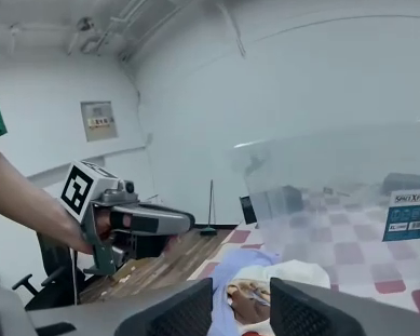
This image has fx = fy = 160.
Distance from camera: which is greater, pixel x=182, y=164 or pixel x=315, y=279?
pixel x=182, y=164
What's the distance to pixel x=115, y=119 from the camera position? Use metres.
2.28 m
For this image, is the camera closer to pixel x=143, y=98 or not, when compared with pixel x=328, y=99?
nope
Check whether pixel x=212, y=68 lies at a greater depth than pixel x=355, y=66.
yep
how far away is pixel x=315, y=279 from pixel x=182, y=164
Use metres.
2.20 m
